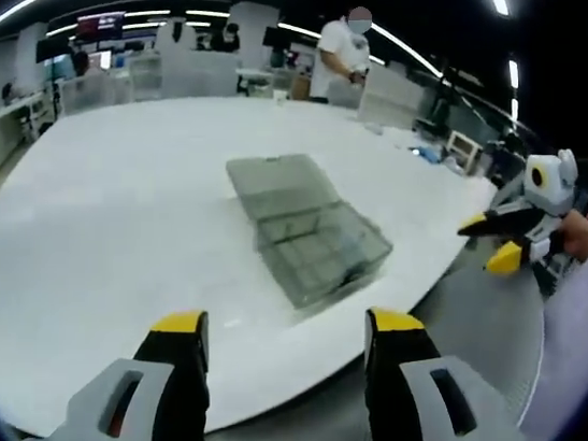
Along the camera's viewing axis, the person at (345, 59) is 1321 mm out.
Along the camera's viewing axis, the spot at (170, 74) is 935 mm out.
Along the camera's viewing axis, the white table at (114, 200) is 307 mm out.
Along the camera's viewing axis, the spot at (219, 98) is 1010 mm out.
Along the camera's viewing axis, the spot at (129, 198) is 321 mm out.
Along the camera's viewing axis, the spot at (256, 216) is 303 mm out.
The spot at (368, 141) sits 901 mm from the camera.
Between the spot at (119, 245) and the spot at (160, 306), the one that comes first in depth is the spot at (160, 306).
